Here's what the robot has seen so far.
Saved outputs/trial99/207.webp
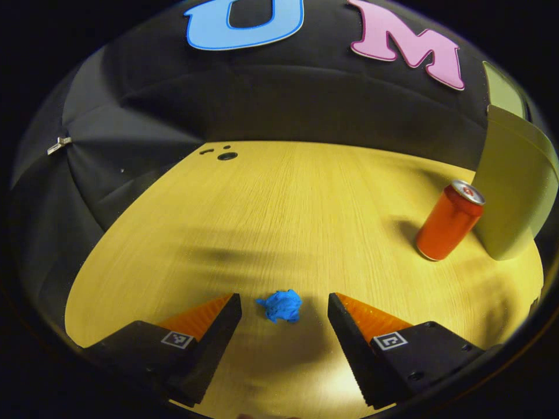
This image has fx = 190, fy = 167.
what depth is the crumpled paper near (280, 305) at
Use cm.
14.3 centimeters
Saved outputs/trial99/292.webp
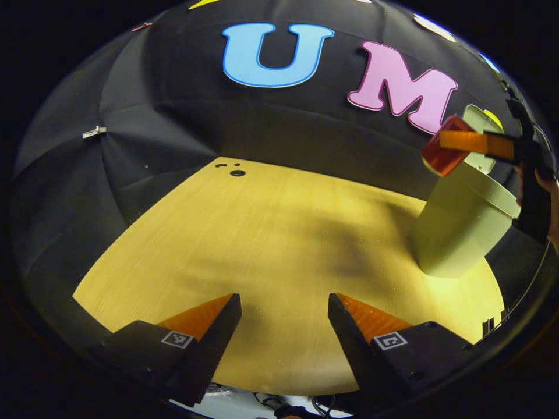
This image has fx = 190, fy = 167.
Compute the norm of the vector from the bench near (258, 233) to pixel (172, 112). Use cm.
59.9 centimeters
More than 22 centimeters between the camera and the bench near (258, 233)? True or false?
true
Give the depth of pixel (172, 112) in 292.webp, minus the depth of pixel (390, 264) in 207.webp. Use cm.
32.5 centimeters
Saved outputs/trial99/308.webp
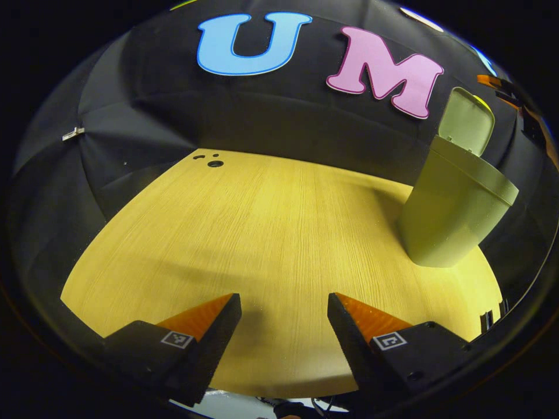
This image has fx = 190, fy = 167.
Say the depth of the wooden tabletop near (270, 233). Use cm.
34.8 centimeters
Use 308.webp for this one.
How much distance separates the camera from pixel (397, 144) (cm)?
49.7 centimeters
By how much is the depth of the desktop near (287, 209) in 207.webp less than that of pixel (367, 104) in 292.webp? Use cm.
16.3 centimeters
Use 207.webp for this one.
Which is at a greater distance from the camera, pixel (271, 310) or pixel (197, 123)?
pixel (197, 123)
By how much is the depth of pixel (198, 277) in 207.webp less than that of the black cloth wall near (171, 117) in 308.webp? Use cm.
32.3 centimeters
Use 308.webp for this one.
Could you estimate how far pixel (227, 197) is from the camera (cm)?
42.4 centimeters
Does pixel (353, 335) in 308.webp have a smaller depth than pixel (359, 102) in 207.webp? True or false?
true
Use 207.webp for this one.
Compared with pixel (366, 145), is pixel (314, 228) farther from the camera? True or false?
false
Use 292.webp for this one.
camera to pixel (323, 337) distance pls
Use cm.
20.2 centimeters
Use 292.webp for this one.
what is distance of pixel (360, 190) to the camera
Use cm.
64.7 centimeters
